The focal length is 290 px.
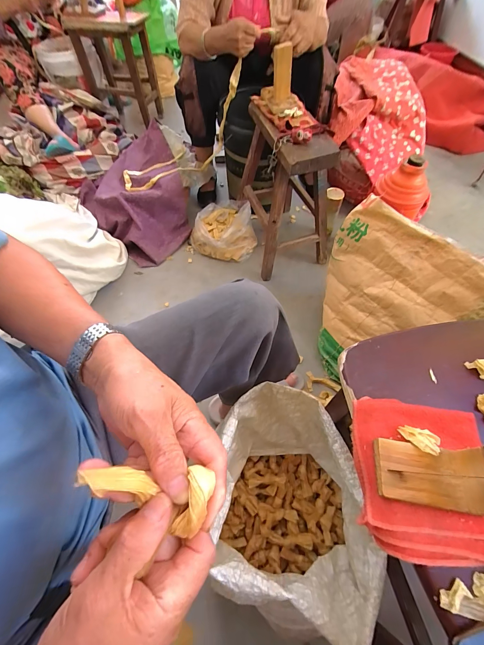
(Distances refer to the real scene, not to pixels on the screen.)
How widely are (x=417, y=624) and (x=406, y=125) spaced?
4.714 ft

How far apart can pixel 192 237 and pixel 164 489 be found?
105.3cm

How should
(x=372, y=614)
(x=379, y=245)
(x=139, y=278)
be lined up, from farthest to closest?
(x=139, y=278), (x=379, y=245), (x=372, y=614)

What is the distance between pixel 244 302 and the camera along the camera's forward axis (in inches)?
15.98

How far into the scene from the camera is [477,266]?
0.614m

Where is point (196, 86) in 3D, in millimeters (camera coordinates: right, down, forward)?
(-168, -865, 1047)

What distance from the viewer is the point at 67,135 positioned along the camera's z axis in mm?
1416

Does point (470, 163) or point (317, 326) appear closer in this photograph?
point (317, 326)

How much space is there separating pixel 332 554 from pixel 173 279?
0.944 m

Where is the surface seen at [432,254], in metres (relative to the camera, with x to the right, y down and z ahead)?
(0.440, -0.158, 0.661)

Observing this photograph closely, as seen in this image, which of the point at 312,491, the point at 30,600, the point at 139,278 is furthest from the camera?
the point at 139,278

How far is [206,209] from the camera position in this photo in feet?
3.717

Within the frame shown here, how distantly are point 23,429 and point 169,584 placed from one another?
18.3 cm

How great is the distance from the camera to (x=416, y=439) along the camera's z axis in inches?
13.14

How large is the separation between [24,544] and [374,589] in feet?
1.351

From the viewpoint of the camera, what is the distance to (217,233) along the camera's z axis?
3.694ft

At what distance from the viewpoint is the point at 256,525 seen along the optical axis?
583 millimetres

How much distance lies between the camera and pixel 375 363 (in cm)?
41.3

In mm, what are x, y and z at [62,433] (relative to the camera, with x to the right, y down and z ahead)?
(-188, 116, 299)

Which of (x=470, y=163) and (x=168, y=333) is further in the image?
(x=470, y=163)

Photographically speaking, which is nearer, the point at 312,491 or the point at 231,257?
the point at 312,491

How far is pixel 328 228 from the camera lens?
1179 mm

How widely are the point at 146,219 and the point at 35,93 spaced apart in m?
1.010
